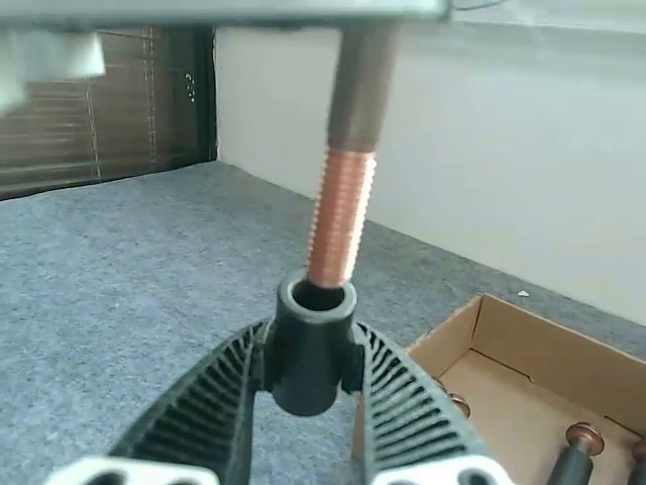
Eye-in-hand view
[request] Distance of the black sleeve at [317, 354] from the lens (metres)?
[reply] around 0.108 metres
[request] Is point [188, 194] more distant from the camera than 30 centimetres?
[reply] yes
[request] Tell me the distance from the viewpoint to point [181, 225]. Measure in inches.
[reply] around 21.7 inches
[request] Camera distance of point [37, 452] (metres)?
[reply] around 0.256 metres
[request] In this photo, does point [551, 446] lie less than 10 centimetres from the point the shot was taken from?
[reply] no
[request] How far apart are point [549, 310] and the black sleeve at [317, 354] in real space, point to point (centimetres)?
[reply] around 39.0 centimetres
